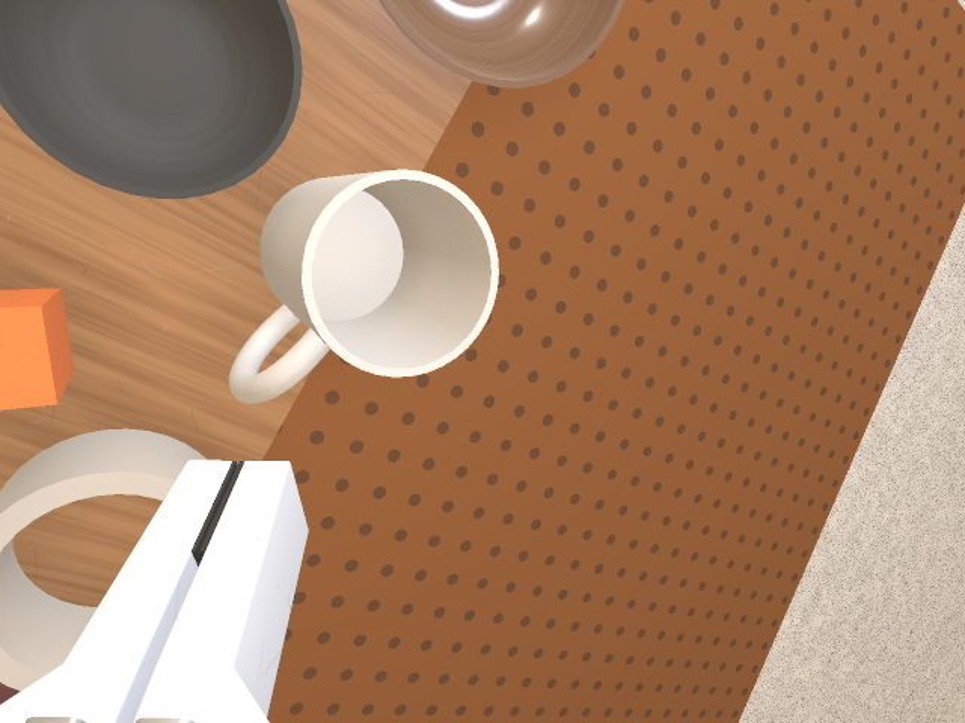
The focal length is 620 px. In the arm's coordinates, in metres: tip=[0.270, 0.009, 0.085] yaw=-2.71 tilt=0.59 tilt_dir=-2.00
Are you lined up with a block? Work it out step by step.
Block: at (33, 348)
Spot straight below the gripper: (201, 325)
Offset right in the picture: about -0.053 m
Offset up in the picture: about 0.005 m (measured in the arm's xy plane; from this camera angle, the point appears below the landing spot)
Picture right, in the arm's axes = (cos(yaw), sin(yaw)) = (cos(-2.71), sin(-2.71)) = (-0.908, -0.418)
Picture up, in the arm's axes = (-sin(yaw), cos(yaw)) = (0.418, -0.908)
Move = offset right * picture right + offset up * picture up = -0.053 * (-0.908, -0.418) + 0.005 * (0.418, -0.908) = (0.050, 0.018) m
Goal = tip + move = (0.270, 0.009) + (0.050, 0.018) = (0.320, 0.027) m
Length of the move = sqrt(0.050^2 + 0.018^2) = 0.053 m
Lined up (within 0.02 m)? 0.053 >= 0.02, so no
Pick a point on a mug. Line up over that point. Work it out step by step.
Mug: at (370, 279)
Spot straight below the gripper: (201, 325)
Offset right in the picture: about 0.076 m
Offset up in the picture: about 0.016 m
Picture right, in the arm's axes = (cos(yaw), sin(yaw)) = (cos(-2.71), sin(-2.71)) = (-0.908, -0.418)
Picture up, in the arm's axes = (-sin(yaw), cos(yaw)) = (0.418, -0.908)
Move = offset right * picture right + offset up * picture up = 0.076 * (-0.908, -0.418) + 0.016 * (0.418, -0.908) = (-0.062, -0.046) m
Goal = tip + move = (0.270, 0.009) + (-0.062, -0.046) = (0.208, -0.037) m
Length of the move = sqrt((-0.062)^2 + (-0.046)^2) = 0.077 m
Lined up already (within 0.02 m)? 0.077 >= 0.02, so no
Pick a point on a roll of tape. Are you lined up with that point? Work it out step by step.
Roll of tape: at (45, 487)
Spot straight below the gripper: (201, 325)
Offset right in the picture: about -0.056 m
Offset up in the picture: about -0.043 m
Picture right, in the arm's axes = (cos(yaw), sin(yaw)) = (cos(-2.71), sin(-2.71)) = (-0.908, -0.418)
Picture up, in the arm's axes = (-sin(yaw), cos(yaw)) = (0.418, -0.908)
Move = offset right * picture right + offset up * picture up = -0.056 * (-0.908, -0.418) + (-0.043) * (0.418, -0.908) = (0.033, 0.062) m
Goal = tip + move = (0.270, 0.009) + (0.033, 0.062) = (0.303, 0.071) m
Length of the move = sqrt(0.033^2 + 0.062^2) = 0.070 m
Lined up (within 0.02 m)? 0.070 >= 0.02, so no
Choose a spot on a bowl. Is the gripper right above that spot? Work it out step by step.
Bowl: at (153, 88)
Spot straight below the gripper: (201, 325)
Offset right in the picture: about -0.006 m
Offset up in the picture: about 0.094 m
Picture right, in the arm's axes = (cos(yaw), sin(yaw)) = (cos(-2.71), sin(-2.71)) = (-0.908, -0.418)
Picture up, in the arm's axes = (-sin(yaw), cos(yaw)) = (0.418, -0.908)
Move = offset right * picture right + offset up * picture up = -0.006 * (-0.908, -0.418) + 0.094 * (0.418, -0.908) = (0.045, -0.083) m
Goal = tip + move = (0.270, 0.009) + (0.045, -0.083) = (0.315, -0.074) m
Length of the move = sqrt(0.045^2 + (-0.083)^2) = 0.094 m
Lined up (within 0.02 m)? 0.094 >= 0.02, so no
